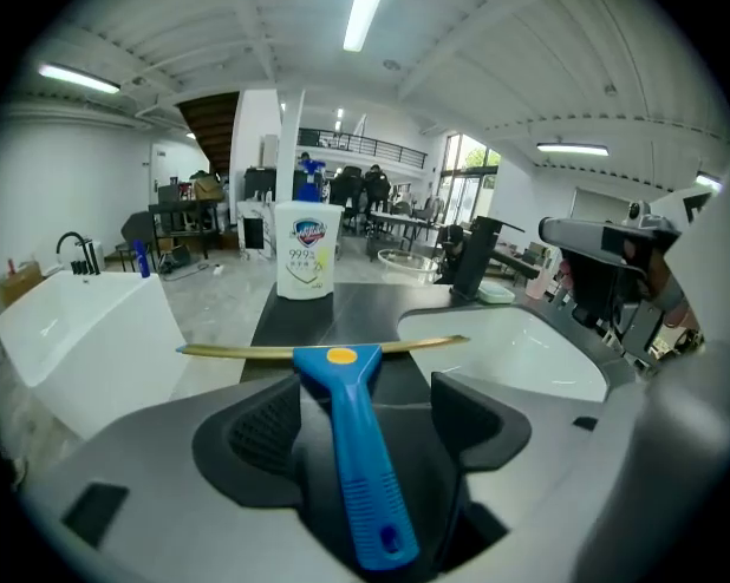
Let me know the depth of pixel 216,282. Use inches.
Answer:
71.8 in
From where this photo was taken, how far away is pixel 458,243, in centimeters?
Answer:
141.3 cm
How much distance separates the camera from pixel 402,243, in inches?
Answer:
133.5 in
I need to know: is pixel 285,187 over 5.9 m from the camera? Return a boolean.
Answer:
False
